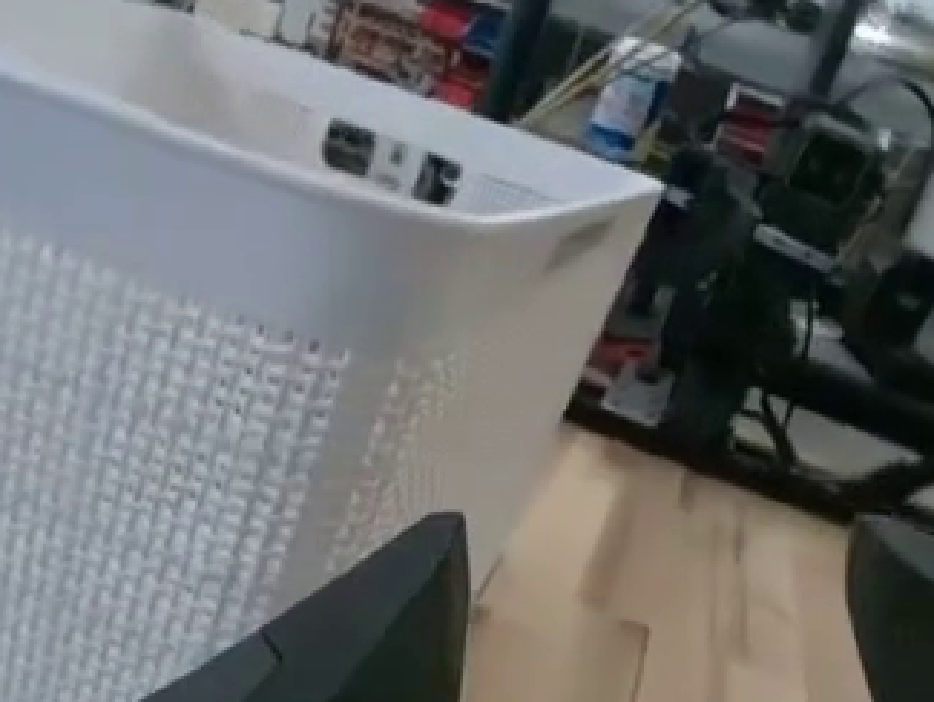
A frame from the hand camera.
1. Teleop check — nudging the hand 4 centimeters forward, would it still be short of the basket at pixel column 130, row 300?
Yes
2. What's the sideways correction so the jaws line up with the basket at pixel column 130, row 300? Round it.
Just about 0.09 meters to the left.
